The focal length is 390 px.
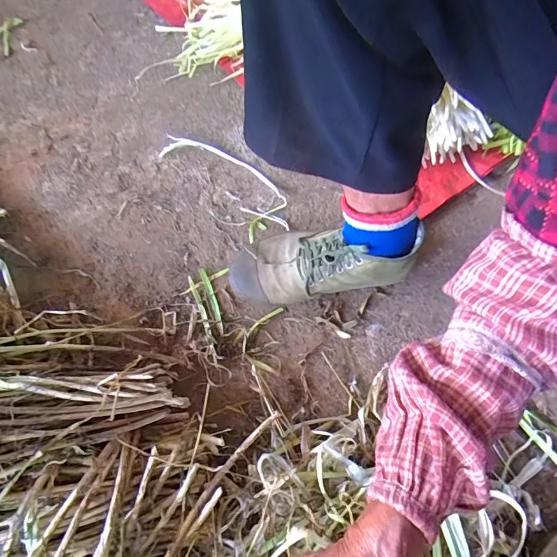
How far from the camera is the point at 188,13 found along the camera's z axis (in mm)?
648

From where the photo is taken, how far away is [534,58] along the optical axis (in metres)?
0.21

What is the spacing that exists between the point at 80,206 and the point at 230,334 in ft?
1.00

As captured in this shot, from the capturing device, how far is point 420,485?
0.782 ft

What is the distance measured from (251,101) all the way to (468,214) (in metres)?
0.40

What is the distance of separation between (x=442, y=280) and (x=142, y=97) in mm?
557

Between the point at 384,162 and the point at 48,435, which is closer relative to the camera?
the point at 384,162

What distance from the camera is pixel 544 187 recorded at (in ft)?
0.74

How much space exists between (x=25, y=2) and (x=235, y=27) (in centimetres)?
44.1

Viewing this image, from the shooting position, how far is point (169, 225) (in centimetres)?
55.6

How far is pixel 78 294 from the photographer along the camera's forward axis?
516 mm

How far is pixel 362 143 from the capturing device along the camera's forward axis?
0.967 ft

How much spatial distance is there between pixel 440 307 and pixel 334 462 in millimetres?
247

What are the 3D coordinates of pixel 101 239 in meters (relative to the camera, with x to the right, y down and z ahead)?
(-0.254, -0.055, 0.552)

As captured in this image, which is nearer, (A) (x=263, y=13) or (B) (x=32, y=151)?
(A) (x=263, y=13)

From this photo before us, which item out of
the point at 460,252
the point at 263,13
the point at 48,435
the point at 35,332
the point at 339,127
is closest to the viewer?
the point at 263,13

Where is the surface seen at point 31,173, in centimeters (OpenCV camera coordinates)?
(-38.1, -16.2, 59.4)

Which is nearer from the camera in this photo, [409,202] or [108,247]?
[409,202]

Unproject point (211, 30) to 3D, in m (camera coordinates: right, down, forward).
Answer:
(-0.110, -0.406, 0.630)

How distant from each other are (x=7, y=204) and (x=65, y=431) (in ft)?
1.26

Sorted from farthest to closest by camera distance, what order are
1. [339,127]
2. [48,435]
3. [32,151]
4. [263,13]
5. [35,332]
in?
[32,151], [35,332], [48,435], [339,127], [263,13]

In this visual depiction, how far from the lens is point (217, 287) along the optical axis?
522 millimetres

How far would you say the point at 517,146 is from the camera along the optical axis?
566 mm
